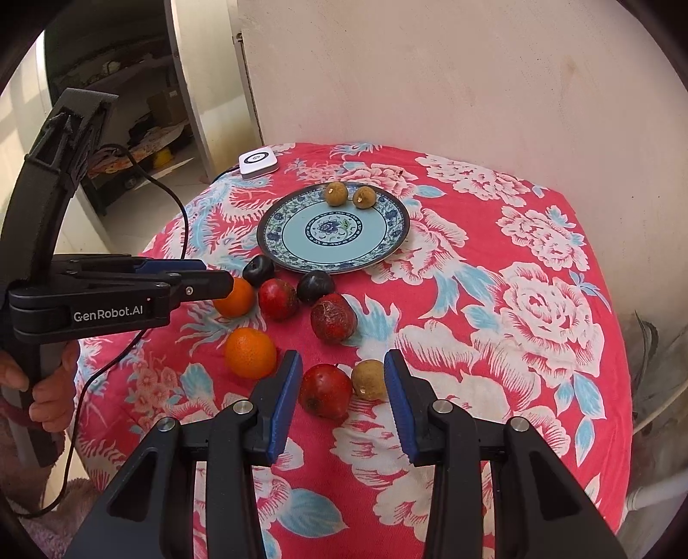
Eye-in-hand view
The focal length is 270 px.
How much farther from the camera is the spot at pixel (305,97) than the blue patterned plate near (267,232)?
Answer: roughly 104mm
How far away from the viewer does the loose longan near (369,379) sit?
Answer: roughly 145mm
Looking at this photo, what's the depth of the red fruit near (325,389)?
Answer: roughly 136mm
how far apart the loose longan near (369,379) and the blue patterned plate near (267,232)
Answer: roughly 179mm
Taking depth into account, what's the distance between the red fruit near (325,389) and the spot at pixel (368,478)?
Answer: roughly 61mm
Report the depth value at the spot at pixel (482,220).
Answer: roughly 263mm
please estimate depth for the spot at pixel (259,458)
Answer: roughly 63mm
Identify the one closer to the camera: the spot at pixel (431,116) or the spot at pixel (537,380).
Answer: the spot at pixel (537,380)
